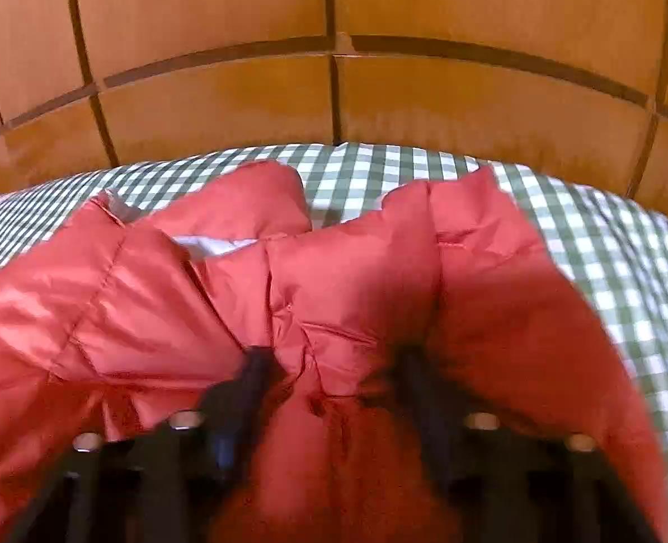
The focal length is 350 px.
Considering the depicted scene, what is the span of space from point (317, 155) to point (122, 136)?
0.345m

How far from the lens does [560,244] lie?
249 mm

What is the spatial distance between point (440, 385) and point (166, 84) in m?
0.486

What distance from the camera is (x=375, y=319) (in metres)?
0.128

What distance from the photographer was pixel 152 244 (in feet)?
0.543

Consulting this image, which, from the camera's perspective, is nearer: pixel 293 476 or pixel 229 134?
pixel 293 476

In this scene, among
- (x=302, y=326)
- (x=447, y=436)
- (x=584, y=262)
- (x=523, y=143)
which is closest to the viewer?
(x=447, y=436)

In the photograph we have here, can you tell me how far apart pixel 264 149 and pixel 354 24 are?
198mm

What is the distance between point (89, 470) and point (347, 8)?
15.47 inches

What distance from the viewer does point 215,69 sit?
1.180 ft

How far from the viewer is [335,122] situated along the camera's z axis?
390 millimetres

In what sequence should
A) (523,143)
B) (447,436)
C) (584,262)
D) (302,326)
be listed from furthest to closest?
(523,143)
(584,262)
(302,326)
(447,436)

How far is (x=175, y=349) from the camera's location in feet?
0.446

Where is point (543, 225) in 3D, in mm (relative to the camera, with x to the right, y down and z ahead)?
(190, -41, 270)

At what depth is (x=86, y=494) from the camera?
4.2 centimetres

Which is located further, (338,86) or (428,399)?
(338,86)

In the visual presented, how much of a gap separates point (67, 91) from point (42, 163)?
0.222 meters

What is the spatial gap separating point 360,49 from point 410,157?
135 millimetres

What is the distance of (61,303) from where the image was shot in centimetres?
14.8

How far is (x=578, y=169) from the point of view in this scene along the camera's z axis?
0.328 m

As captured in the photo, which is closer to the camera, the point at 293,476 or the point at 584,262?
the point at 293,476

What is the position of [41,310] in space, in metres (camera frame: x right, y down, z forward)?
(-0.168, 0.022, 0.144)

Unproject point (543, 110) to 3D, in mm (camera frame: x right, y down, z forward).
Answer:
(228, -174, 294)
